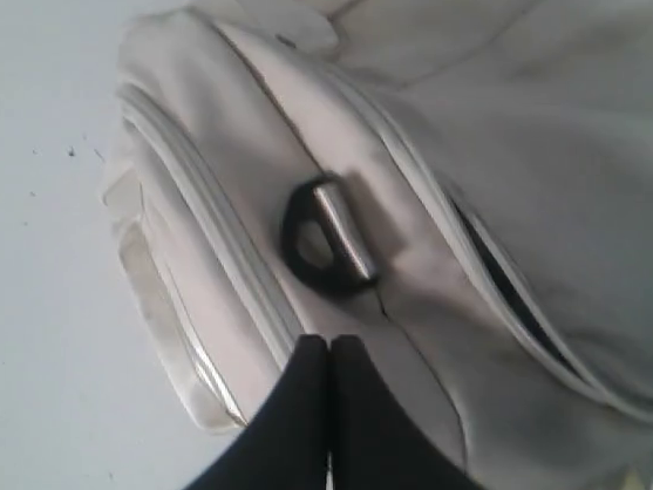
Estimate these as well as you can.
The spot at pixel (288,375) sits 98 mm from the camera.
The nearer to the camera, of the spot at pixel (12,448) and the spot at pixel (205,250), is the spot at pixel (205,250).
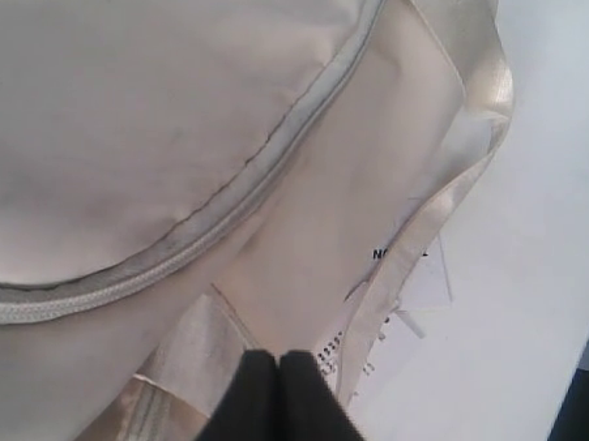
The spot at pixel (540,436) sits 361 mm from the camera.
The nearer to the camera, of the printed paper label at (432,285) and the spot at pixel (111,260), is the spot at pixel (111,260).
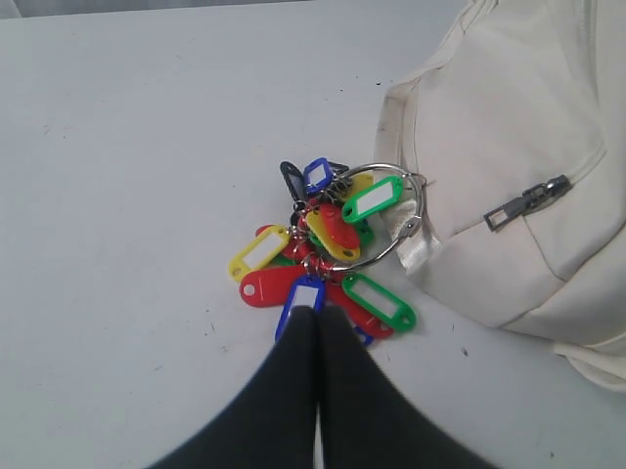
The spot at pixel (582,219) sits 204 mm from the camera.
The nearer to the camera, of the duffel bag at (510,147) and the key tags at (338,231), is the duffel bag.
